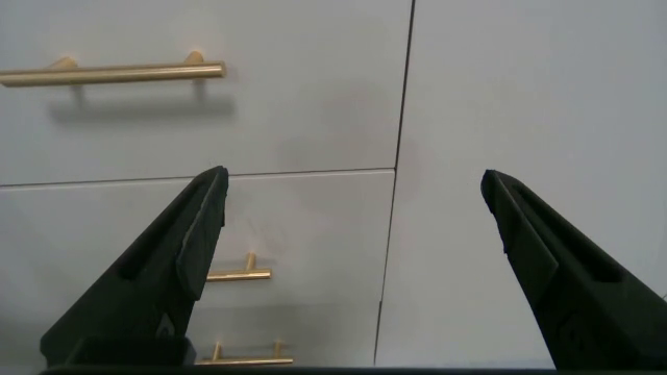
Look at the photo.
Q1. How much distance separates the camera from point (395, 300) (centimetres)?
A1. 49.4cm.

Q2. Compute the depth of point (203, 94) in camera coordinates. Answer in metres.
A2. 0.254m.

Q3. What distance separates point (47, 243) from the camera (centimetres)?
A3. 35.0cm.

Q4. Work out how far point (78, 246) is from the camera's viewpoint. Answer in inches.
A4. 14.1in.

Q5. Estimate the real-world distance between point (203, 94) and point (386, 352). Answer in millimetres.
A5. 562mm.

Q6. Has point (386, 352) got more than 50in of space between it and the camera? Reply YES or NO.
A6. NO.

